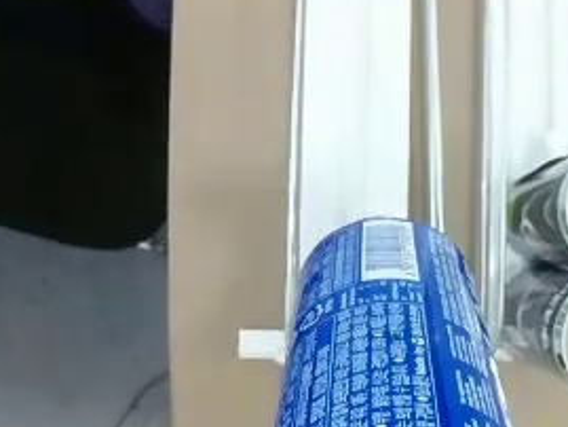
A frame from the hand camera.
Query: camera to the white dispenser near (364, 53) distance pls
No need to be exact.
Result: ~0.46 metres
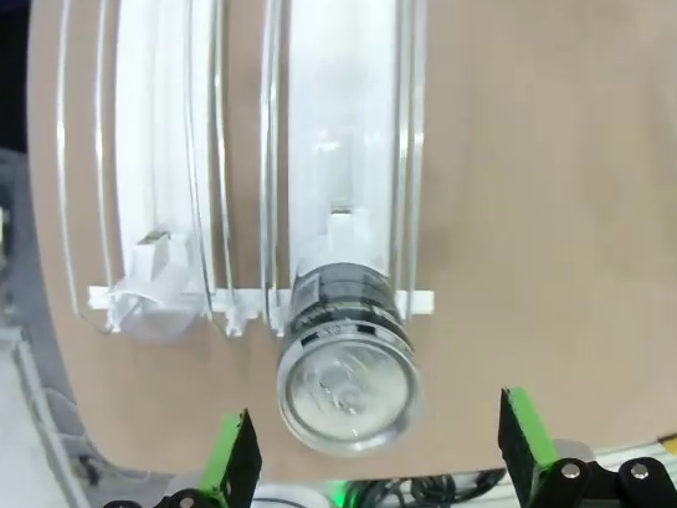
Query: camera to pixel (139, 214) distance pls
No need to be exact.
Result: ~0.28 metres
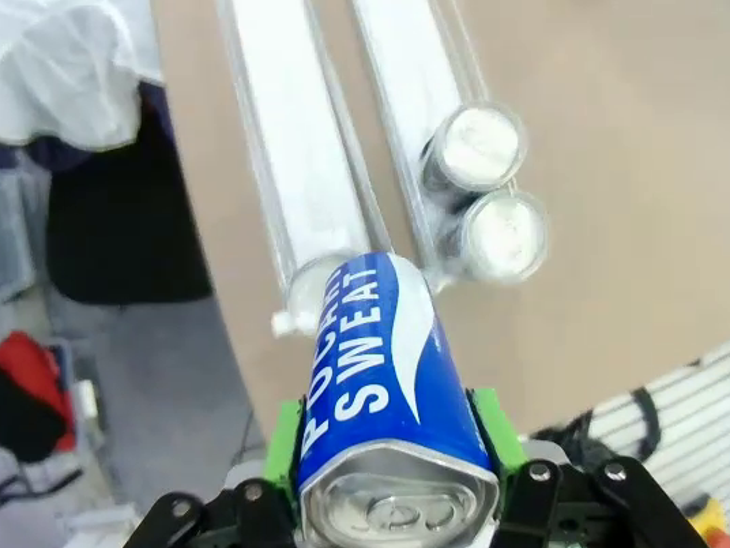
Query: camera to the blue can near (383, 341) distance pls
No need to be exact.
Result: ~0.14 metres
